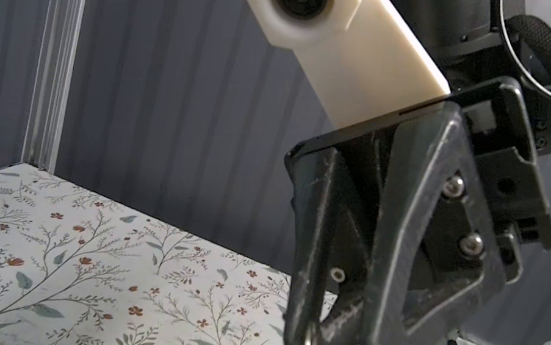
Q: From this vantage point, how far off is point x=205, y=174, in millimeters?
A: 728 mm
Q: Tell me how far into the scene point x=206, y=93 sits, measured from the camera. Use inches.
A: 27.4 in
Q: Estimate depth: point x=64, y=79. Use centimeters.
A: 73.6 cm
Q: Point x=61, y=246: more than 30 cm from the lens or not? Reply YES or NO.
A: YES
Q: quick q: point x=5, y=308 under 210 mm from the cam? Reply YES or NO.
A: NO
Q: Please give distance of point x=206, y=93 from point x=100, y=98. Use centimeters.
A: 19.5 cm
